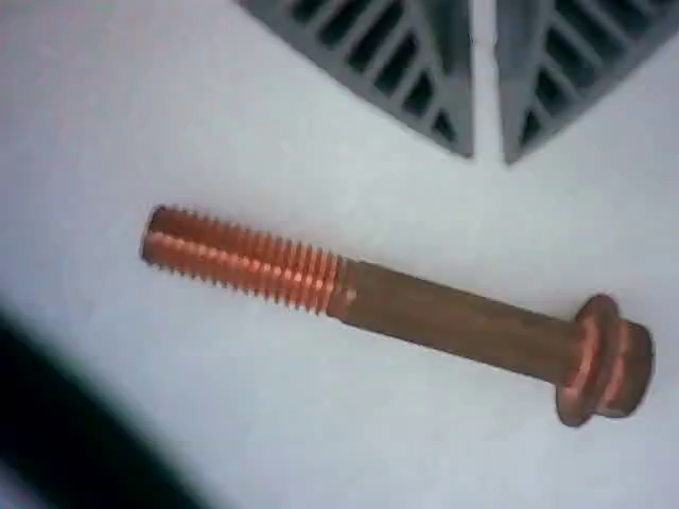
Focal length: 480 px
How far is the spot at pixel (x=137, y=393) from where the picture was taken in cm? 16.2
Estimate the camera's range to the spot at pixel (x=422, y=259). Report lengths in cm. 15.4
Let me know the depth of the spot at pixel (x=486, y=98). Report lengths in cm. 16.4
